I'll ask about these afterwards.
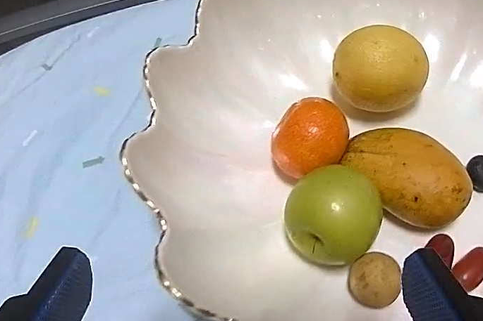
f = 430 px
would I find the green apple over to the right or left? right
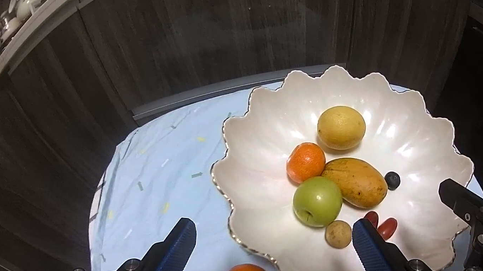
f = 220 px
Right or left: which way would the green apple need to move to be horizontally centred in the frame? left
